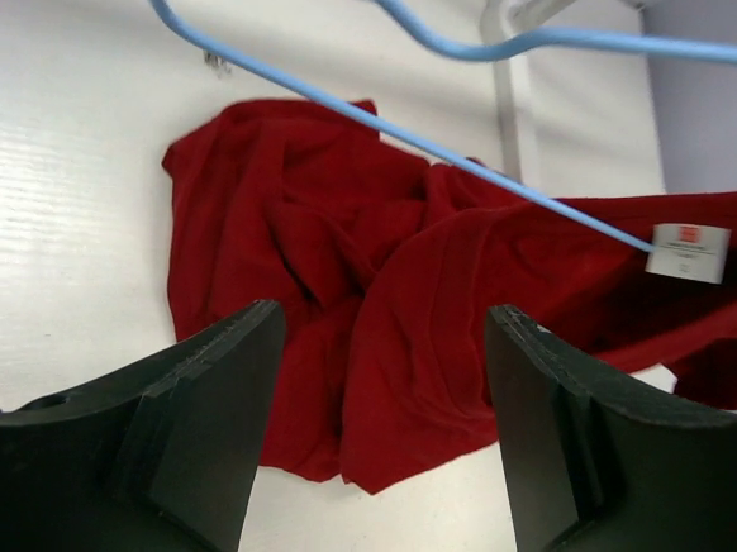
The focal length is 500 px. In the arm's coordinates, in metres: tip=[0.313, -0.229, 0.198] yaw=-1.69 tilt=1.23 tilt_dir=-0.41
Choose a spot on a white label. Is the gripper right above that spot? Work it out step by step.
White label: pixel (690, 251)
Spot straight below the gripper: (193, 340)
Gap right in the picture ~ 0.111 m
Gap up in the picture ~ 0.028 m
Picture right, in the arm's axes = (cos(yaw), sin(yaw)) = (cos(-1.69), sin(-1.69)) = (-0.119, -0.993)
Picture up, in the arm's axes = (-sin(yaw), cos(yaw)) = (0.993, -0.119)
Move = gap right * picture right + gap up * picture up = 0.111 * (-0.119, -0.993) + 0.028 * (0.993, -0.119) = (0.015, -0.114) m
New position = tip + move = (0.313, -0.229) + (0.015, -0.114) = (0.328, -0.343) m
Length of the move = sqrt(0.015**2 + (-0.114)**2) = 0.115 m
Lined up (within 0.02 m)? 0.115 >= 0.02, so no
